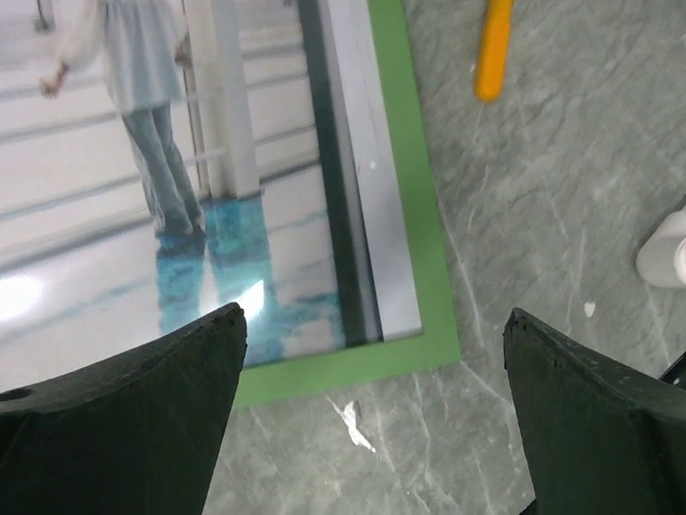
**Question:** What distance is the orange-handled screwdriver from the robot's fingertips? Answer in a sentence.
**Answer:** From the fingertips, the distance to the orange-handled screwdriver comes to 233 mm.

